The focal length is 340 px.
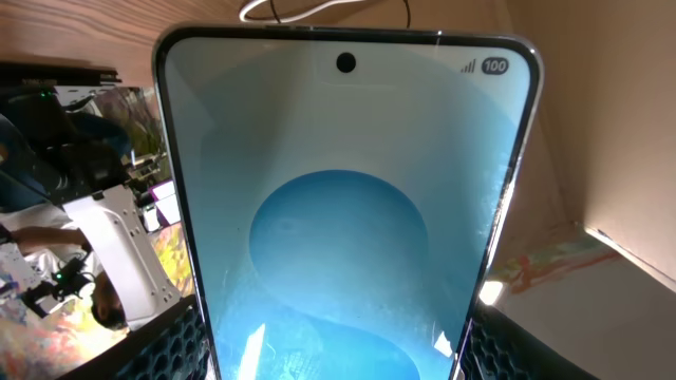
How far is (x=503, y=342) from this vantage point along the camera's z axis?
0.239 feet

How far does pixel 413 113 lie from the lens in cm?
6.3

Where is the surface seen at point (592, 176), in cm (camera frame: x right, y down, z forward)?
(55.2, -3.1, 73.8)

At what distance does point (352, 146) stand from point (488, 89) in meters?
0.026

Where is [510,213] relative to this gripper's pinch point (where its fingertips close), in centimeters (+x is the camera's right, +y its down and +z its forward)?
(46.7, 2.8, 82.9)

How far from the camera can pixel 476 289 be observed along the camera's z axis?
80mm

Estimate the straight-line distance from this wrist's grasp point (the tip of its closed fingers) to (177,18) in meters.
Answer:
0.486

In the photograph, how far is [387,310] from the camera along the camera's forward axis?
0.084 metres

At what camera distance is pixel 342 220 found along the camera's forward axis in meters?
0.073

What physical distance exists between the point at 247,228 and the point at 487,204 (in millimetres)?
51

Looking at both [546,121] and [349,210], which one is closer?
[349,210]

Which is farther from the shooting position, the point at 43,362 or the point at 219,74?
the point at 43,362

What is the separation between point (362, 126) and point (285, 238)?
30 mm

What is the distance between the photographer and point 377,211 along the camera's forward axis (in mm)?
72

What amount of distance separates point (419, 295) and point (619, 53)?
0.647 metres

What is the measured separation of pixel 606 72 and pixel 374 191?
0.688m

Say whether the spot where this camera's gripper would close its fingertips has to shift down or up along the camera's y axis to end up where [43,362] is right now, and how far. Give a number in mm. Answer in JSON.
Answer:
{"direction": "down", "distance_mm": 984}

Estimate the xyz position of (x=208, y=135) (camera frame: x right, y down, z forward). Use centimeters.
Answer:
(-2.5, -1.1, 6.6)

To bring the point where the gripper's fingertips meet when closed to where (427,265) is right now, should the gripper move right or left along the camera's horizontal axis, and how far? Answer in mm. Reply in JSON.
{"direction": "right", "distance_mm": 21}

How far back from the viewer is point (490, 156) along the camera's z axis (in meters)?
0.066

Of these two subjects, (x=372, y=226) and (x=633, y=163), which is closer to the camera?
(x=372, y=226)

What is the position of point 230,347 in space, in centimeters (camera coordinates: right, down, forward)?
(-2.9, 4.2, 9.1)

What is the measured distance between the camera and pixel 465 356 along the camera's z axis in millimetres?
93

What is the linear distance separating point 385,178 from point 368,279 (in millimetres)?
25

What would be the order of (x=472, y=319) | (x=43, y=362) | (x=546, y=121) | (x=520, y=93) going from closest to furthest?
1. (x=520, y=93)
2. (x=472, y=319)
3. (x=546, y=121)
4. (x=43, y=362)

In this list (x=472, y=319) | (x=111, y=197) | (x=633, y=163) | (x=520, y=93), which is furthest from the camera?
(x=633, y=163)

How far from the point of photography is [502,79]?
6.0 cm
